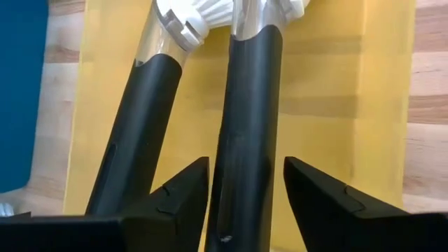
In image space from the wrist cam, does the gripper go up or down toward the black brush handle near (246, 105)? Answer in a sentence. I'd say up.
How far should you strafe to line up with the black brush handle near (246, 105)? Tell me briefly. Something like 0.2 centimetres left.
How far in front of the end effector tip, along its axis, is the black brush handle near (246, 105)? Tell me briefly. Still 1.0 centimetres.
